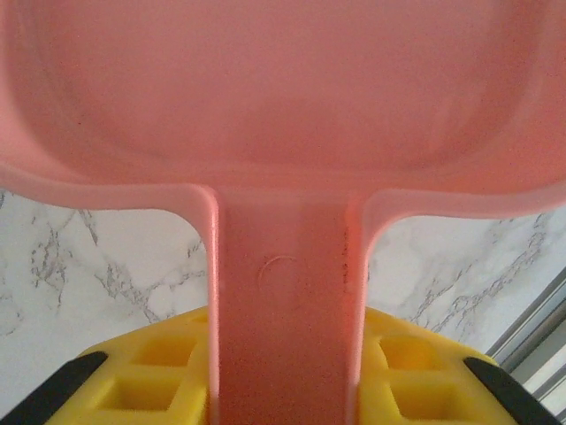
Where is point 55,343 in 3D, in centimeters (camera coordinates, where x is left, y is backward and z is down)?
(10.6, -16.1, 6.2)

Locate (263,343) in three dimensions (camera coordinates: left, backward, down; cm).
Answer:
(0.3, -6.1, 2.3)

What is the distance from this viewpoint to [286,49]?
3.55 inches

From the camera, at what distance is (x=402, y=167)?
9.6cm

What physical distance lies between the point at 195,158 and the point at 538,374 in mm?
221

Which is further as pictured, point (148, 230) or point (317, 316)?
point (148, 230)

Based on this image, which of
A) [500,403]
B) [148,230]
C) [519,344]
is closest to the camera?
[500,403]

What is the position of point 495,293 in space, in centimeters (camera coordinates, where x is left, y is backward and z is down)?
(-10.0, -16.1, 3.9)

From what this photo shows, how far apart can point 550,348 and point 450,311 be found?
7.7 cm

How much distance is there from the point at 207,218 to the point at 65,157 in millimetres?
41

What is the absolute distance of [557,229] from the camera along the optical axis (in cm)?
14.6

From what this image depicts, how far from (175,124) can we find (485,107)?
83 mm

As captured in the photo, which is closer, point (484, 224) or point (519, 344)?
point (484, 224)

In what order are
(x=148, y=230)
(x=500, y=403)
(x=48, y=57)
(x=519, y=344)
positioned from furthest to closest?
(x=519, y=344), (x=148, y=230), (x=48, y=57), (x=500, y=403)

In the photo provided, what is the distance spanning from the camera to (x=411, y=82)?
93mm

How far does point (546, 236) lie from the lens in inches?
5.81

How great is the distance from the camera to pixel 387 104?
9.4 centimetres

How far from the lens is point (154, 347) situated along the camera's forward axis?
0.225ft

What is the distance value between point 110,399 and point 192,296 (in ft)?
0.319

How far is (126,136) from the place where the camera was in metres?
0.091

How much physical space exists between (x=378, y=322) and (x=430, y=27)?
0.251ft

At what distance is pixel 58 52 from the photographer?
0.277 feet

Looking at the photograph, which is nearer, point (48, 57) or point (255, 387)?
point (255, 387)
